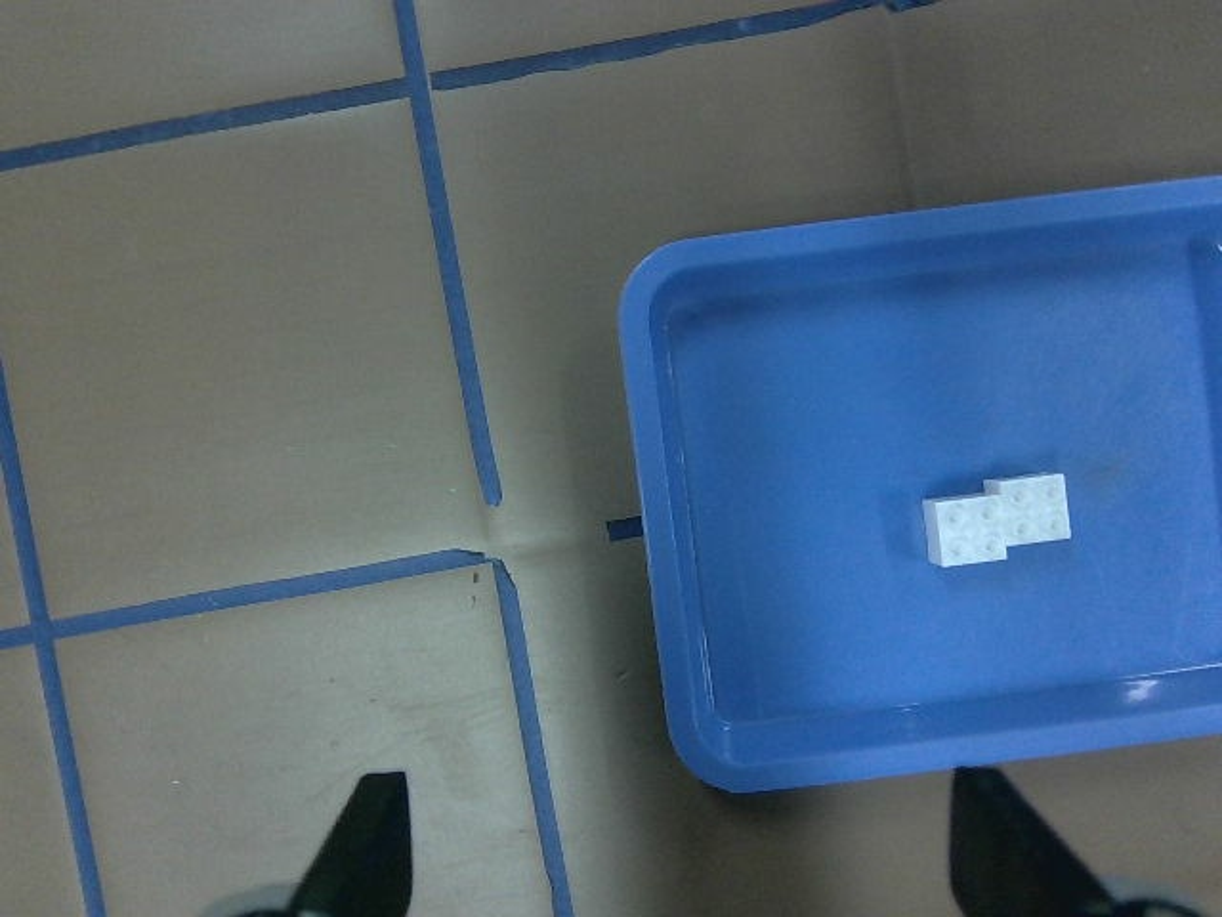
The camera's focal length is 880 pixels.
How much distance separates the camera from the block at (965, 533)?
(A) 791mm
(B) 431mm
B
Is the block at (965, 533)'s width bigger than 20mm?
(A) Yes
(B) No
A
